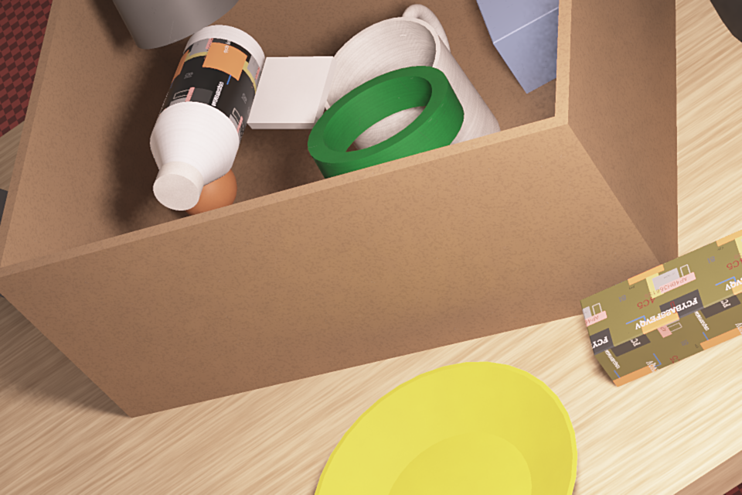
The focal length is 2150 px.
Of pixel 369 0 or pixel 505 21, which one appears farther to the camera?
pixel 369 0

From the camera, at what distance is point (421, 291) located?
1335mm

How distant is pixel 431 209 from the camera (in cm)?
126.9

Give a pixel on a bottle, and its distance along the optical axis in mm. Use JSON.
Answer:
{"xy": [205, 113], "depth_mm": 1384}

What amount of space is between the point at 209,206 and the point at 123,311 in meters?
0.171

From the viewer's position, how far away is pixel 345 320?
1.366 metres

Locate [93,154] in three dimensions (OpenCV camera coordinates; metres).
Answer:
(-0.193, -0.065, 1.498)

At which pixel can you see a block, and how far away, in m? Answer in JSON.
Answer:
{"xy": [525, 37], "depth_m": 1.439}

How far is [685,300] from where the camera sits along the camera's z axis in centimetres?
125.9

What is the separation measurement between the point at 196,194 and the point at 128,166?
0.185 m

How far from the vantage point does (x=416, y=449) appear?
1.333 m

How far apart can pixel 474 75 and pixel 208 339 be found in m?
0.280

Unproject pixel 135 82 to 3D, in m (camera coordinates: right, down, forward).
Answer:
(-0.173, -0.121, 1.574)

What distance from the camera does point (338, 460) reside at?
1.334m

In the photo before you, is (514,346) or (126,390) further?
(126,390)

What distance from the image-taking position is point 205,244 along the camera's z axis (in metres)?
1.313

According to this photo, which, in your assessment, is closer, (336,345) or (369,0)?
(336,345)

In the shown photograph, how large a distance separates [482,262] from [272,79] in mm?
226

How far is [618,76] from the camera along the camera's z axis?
51.39 inches
